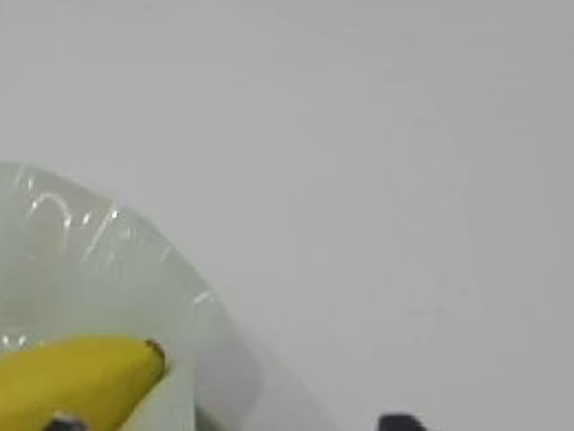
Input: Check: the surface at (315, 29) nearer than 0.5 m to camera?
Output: No.
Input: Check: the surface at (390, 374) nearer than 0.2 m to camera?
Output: No.
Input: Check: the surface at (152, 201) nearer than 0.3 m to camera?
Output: No.
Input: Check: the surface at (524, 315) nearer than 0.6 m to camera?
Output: Yes.
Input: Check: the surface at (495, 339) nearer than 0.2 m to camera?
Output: No.
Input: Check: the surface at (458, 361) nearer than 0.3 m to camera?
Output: No.
